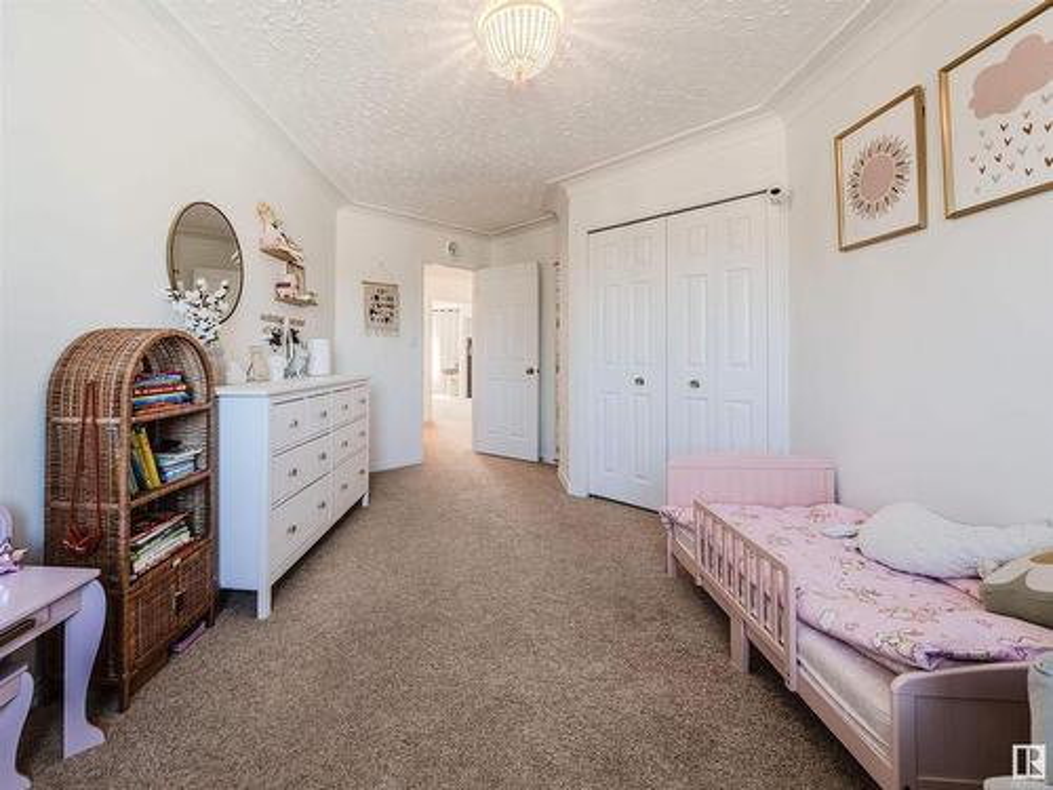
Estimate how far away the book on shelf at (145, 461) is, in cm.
156.3
